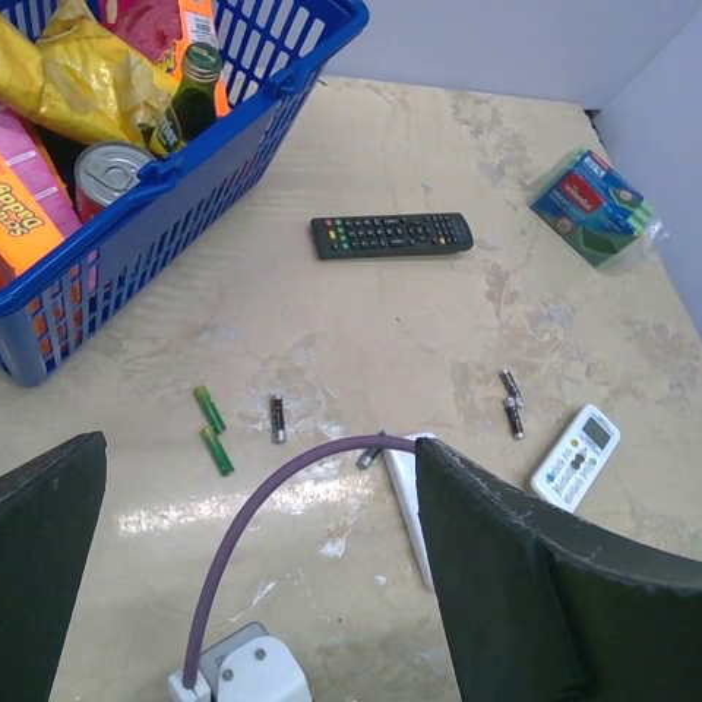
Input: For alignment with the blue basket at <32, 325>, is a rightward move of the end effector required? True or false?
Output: False.
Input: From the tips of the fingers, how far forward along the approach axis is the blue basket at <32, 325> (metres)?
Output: 0.16 metres.
